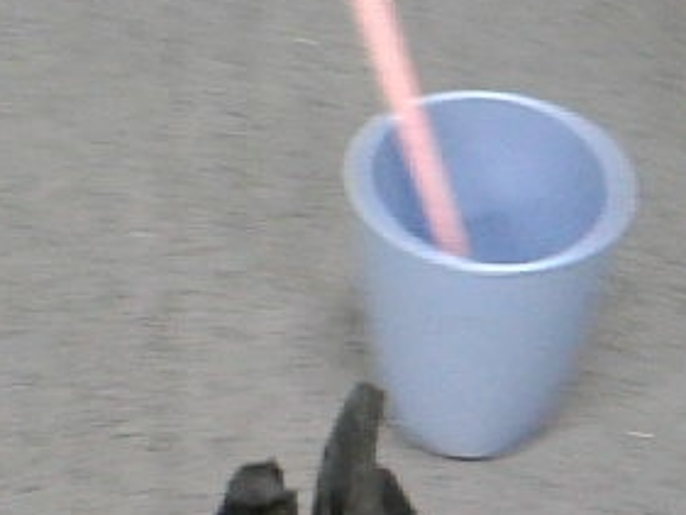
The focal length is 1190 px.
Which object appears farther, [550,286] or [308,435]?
[308,435]

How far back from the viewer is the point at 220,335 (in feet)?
1.441

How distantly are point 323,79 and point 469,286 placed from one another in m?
0.251

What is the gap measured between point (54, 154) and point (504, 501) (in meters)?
0.247

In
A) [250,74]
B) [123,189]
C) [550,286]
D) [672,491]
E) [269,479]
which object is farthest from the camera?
[250,74]

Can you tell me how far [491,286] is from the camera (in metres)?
0.320

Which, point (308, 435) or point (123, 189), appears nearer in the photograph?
point (308, 435)

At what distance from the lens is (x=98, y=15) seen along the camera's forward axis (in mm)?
585

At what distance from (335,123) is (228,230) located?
3.22 inches

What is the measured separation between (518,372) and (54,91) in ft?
0.931

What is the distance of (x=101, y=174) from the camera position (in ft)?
1.651

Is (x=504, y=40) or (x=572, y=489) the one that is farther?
(x=504, y=40)

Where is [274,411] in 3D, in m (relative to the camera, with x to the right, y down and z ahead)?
(-0.024, 0.054, 0.415)

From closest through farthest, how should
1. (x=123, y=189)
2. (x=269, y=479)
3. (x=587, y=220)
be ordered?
1. (x=269, y=479)
2. (x=587, y=220)
3. (x=123, y=189)

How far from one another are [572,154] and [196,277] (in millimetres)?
164

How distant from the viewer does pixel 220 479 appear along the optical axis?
1.293 feet

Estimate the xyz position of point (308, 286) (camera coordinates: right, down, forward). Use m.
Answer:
(-0.013, 0.011, 0.458)

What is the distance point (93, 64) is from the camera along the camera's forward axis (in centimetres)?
55.7

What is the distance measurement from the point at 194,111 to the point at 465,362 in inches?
9.12

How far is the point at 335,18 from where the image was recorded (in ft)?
1.926

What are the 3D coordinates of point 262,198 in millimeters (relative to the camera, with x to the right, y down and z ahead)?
(-33, -24, 493)

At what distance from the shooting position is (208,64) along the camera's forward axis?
1.832 feet

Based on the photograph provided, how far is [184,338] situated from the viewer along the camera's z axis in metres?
0.439
